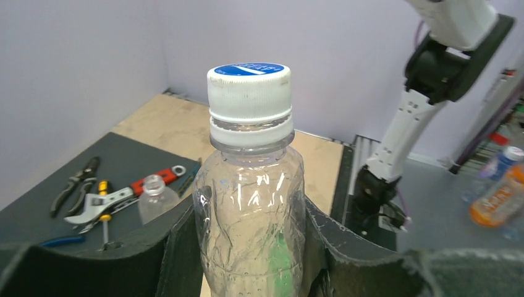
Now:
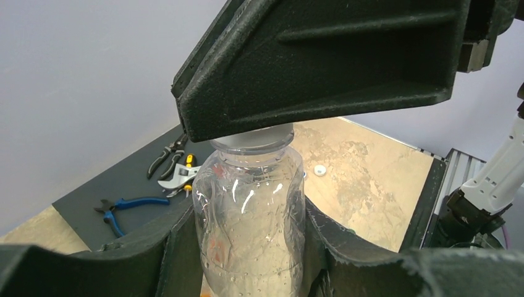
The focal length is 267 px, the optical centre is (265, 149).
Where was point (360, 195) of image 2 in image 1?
hidden
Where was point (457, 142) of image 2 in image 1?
[359, 127]
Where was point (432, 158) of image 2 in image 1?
[342, 145]
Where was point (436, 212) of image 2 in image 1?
[351, 193]
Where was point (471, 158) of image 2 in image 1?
[371, 140]
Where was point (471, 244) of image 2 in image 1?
[379, 214]
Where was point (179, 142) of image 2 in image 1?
[88, 169]
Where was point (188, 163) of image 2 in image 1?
[102, 191]
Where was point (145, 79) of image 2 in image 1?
[31, 103]
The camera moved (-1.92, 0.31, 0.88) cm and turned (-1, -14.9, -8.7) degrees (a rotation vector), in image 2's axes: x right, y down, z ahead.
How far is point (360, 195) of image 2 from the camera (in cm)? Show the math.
Match in image 1: hidden, so can't triangulate
Depth ≈ 66.8 cm
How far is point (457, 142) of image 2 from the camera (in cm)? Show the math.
Match in image 1: (359, 127)
Lens distortion: small
Corrected for the turn = (359, 127) rotated by (1, 14.9, 8.7) degrees = (450, 141)
Disparity in x = 450 - 457 = -7 px, too small to triangulate
Depth ≈ 77.1 cm
